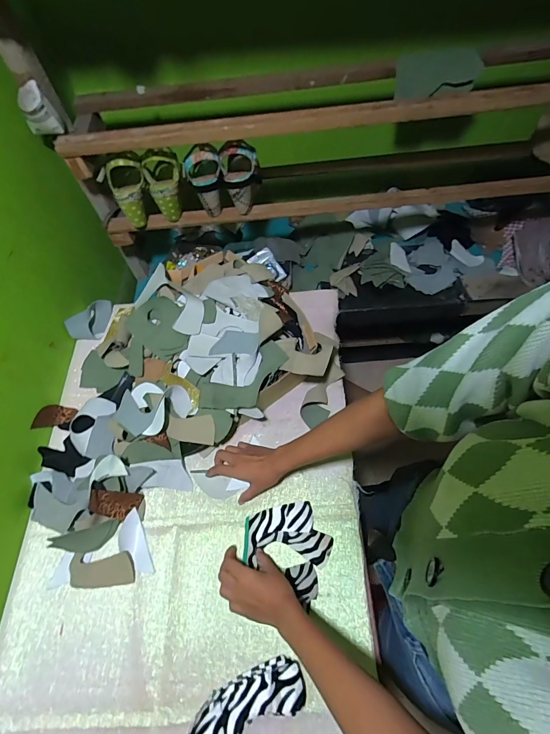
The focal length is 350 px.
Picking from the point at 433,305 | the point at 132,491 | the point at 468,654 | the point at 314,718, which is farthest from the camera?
the point at 433,305

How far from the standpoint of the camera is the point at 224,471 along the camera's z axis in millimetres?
633

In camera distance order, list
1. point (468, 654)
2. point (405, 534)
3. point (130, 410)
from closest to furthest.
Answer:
point (468, 654), point (405, 534), point (130, 410)

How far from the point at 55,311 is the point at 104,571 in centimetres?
53.5

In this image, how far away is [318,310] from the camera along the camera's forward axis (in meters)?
0.824

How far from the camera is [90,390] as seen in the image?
0.788 m

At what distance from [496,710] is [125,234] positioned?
40.07 inches

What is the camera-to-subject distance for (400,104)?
0.689 meters

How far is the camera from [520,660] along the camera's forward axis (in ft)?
0.659

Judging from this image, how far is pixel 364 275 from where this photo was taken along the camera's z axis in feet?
3.395

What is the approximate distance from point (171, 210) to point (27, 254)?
0.313 m

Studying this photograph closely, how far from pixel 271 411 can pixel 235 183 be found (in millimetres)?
503

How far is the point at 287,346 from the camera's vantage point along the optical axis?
673mm

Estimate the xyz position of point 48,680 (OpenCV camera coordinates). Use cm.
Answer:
(-34.9, 48.2, 54.6)

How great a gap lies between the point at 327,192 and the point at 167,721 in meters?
1.282

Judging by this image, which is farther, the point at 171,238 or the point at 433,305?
the point at 171,238

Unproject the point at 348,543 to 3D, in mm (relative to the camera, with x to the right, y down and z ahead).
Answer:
(126, 302, 607)

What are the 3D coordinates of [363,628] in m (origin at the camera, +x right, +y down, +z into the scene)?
(0.137, 0.407, 0.552)

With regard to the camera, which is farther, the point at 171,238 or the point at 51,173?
the point at 171,238

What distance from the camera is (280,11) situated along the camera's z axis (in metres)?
0.926

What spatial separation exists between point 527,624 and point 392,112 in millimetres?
822

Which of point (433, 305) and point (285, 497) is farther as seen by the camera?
point (433, 305)

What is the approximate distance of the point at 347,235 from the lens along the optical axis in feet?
3.521
